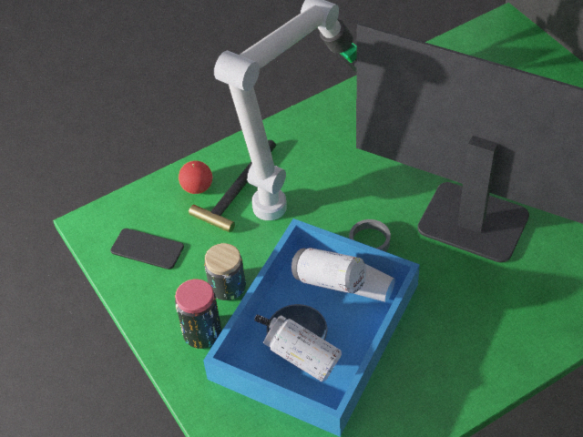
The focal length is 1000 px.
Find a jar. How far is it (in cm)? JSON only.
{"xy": [225, 271], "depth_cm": 210.0}
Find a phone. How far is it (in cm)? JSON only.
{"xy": [147, 248], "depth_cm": 227.2}
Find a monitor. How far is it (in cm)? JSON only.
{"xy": [471, 137], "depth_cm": 207.1}
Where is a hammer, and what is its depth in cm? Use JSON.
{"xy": [225, 201], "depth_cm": 232.8}
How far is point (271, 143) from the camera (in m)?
2.438
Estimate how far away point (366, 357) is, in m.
1.991
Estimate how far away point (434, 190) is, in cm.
235.1
